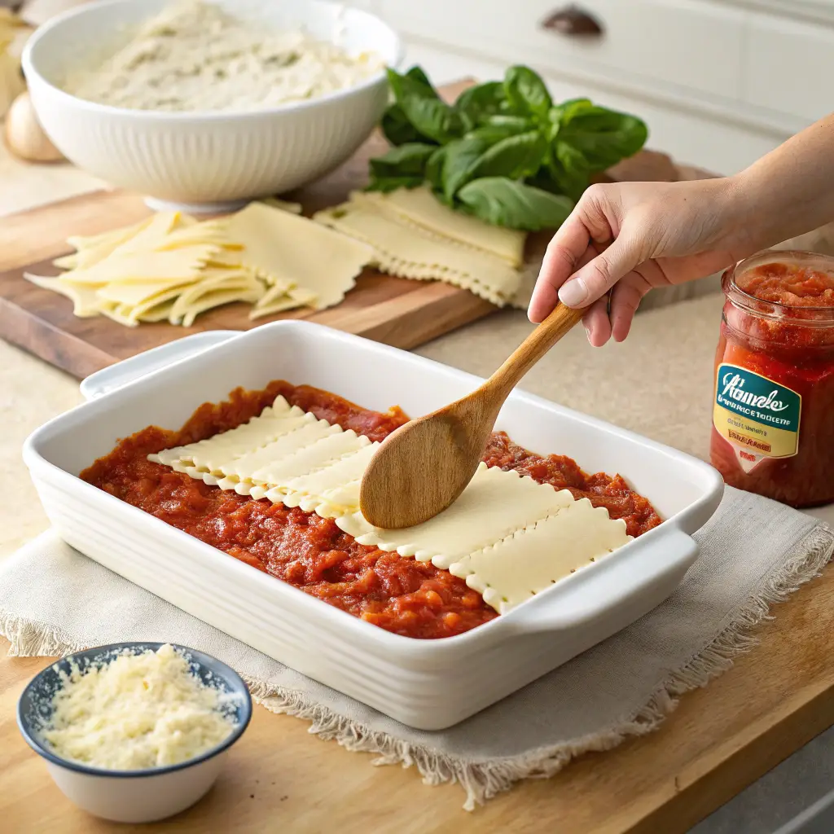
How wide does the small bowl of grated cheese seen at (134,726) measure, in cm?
Around 9.7 cm across.

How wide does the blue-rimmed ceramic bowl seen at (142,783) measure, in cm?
Around 8.7 cm across.

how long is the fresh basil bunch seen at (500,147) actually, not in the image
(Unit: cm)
I'd guess 17.4 cm.

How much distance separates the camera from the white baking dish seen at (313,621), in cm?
That's 82.4 cm.

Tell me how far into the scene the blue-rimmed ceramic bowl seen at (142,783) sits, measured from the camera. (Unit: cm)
Roughly 77.0 cm.

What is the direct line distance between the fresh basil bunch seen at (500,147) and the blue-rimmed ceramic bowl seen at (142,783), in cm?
I get 61.9 cm.

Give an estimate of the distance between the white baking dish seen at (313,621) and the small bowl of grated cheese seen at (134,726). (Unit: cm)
Approximately 9.3 cm.

